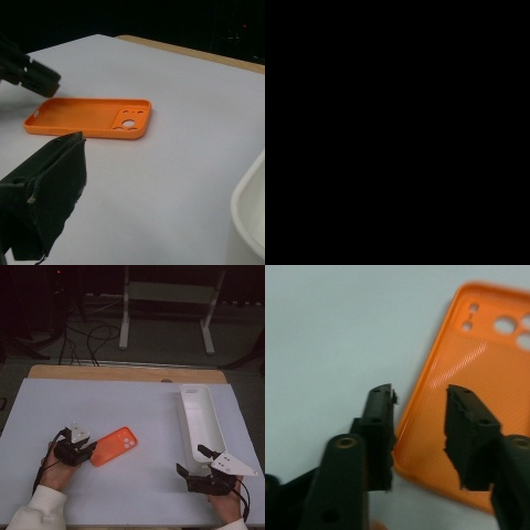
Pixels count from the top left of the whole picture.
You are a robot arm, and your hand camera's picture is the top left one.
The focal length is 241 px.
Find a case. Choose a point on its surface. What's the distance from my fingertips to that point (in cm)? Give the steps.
Where the fingertips would meet: at (180, 145), depth: about 11.2 cm
Case: at (87, 117), depth: about 31.6 cm
Forward = object depth - fingertip depth = 31.6 - 11.2 = 20.4 cm
Right of the fingertips: about -10.6 cm
Down from the fingertips: about -2.5 cm
Distance = sqrt(forward^2 + right^2 + down^2) = sqrt(20.4^2 + (-10.6)^2 + (-2.5)^2) = 23.1 cm
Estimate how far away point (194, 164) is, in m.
0.243
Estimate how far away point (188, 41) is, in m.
1.600
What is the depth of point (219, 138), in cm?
27.7
